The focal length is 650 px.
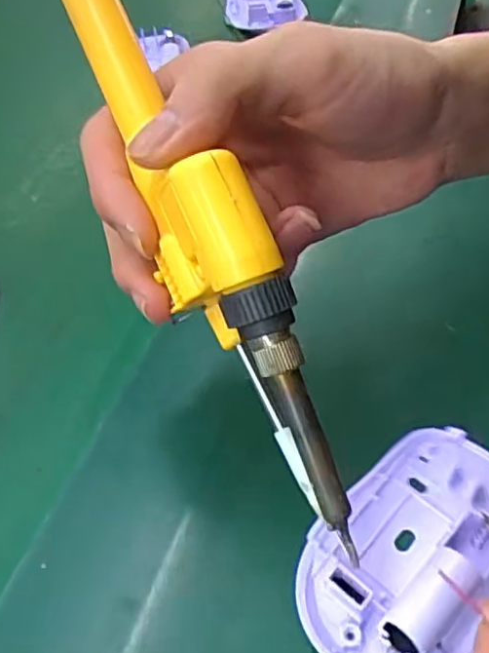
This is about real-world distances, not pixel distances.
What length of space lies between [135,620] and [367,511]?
0.293 ft

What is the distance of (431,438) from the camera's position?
258 mm

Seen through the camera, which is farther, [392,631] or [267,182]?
[267,182]

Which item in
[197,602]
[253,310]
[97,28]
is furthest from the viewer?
[197,602]

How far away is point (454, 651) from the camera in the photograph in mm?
212

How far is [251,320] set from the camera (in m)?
0.17

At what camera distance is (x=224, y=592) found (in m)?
0.23

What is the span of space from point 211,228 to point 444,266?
0.19 metres

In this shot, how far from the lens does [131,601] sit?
229mm

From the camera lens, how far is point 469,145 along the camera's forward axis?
0.23 meters

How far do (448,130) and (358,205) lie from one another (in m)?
0.04

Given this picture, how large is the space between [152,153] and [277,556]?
5.72 inches

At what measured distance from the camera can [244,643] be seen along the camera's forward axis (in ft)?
0.72

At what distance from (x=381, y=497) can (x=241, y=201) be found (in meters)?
0.13

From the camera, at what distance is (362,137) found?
0.20 m

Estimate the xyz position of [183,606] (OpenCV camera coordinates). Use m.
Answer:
(-0.021, 0.095, 0.226)

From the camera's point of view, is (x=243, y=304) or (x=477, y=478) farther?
(x=477, y=478)

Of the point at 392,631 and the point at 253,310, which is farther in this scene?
the point at 392,631

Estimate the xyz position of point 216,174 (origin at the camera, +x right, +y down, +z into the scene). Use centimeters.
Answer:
(-0.7, -3.9, 16.5)

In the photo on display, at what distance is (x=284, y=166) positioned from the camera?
23.0 centimetres

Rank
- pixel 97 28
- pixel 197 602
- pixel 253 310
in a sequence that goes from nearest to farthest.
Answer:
pixel 253 310
pixel 97 28
pixel 197 602

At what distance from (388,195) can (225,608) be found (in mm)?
155

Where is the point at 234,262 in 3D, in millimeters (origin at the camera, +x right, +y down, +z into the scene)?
(-3, -16, 165)
